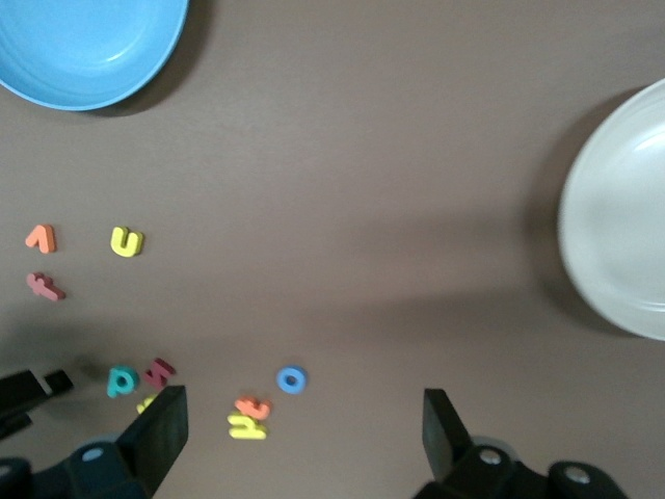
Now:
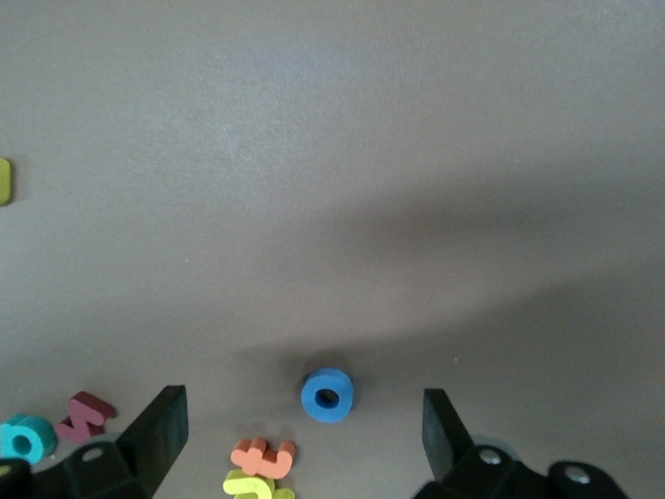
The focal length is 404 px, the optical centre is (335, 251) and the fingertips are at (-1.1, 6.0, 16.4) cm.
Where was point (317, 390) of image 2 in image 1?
[286, 375]
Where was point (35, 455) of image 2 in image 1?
[128, 388]
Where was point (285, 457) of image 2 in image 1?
[265, 408]
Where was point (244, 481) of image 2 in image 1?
[240, 417]
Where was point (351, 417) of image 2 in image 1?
[305, 392]
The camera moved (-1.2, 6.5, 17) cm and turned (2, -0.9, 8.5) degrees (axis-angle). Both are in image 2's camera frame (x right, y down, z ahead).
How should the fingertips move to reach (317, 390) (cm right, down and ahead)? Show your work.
In image 1: (286, 375)
Lens distortion: small
With the camera's turn undone = (286, 375) rotated by (-2, 0.9, -8.5) degrees = (312, 396)
Shift in y = 396 - 390 = 6 px, too small to triangulate
Estimated depth: about 18.7 cm
Right of the camera = (x - centre x) * depth / focal length = (317 - 335) * 18.7 / 404 = -0.8 cm
Down from the camera = (y - centre y) * depth / focal length = (390 - 251) * 18.7 / 404 = 6.4 cm
From the fingertips = (right, down, depth) - fingertips = (-0.8, 6.4, 18.7) - (-1.1, 6.0, 16.4) = (0.3, 0.4, 2.3) cm
Would closing now pinch that exact spot? no
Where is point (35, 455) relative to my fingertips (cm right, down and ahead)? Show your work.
In image 1: (128, 388)
Lens distortion: small
With the camera's turn undone = (128, 388) rotated by (-2, 0.9, -8.5) degrees = (157, 432)
Shift in x = 157 - 35 = 122 px
Pixels from centre = 157 - 335 = -178 px
Depth = (focal length * move right - pixels from centre * move ahead) / shift = (404 * (-1.2) - (-178) * 17) / 122 = (-484.8 - (-3026)) / 122 = 2541.2 / 122 = 20.8 cm
Right of the camera: about -15.6 cm
Down from the camera: about 10.7 cm
From the fingertips = (right, down, depth) - fingertips = (-15.6, 10.7, 20.8) - (-1.1, 6.0, 16.4) = (-14.5, 4.7, 4.4) cm
Would closing now pinch that exact spot? no
